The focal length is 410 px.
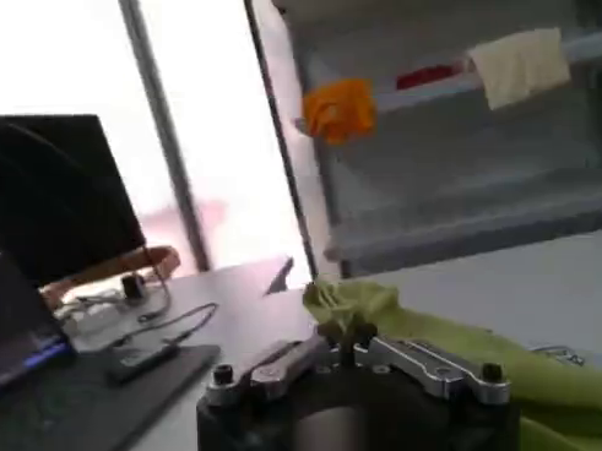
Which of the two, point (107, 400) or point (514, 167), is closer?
point (107, 400)

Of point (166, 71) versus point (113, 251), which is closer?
point (113, 251)

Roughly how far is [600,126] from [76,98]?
2.095m

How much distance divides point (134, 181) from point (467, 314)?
5.913 feet

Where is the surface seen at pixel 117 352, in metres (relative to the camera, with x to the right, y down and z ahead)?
(-0.241, 0.167, 0.538)

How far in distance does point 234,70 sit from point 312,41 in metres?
0.444

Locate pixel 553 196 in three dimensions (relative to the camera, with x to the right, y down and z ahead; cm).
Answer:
(67.9, -7.7, 105.1)

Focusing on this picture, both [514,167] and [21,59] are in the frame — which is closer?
[514,167]

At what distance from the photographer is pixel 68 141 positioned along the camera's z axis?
2.817 ft

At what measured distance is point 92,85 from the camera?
6.122 ft

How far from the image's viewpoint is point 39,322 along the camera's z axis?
55.9cm

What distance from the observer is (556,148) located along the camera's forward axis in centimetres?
127.7

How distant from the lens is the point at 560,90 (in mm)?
1241

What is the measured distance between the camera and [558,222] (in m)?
1.278

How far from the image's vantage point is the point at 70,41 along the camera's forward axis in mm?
1845

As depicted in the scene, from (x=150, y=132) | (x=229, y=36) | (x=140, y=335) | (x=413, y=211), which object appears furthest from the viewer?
(x=150, y=132)

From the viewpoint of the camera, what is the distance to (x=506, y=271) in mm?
499

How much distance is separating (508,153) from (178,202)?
4.461ft

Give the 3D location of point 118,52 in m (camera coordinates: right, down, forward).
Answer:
(-0.797, -0.759, 1.808)

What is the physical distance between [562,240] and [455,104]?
87.3 cm

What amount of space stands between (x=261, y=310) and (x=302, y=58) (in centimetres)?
107.0

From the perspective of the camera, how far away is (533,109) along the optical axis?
126.7cm

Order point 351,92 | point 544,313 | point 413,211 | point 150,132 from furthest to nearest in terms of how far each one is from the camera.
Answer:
point 150,132 > point 413,211 > point 351,92 > point 544,313
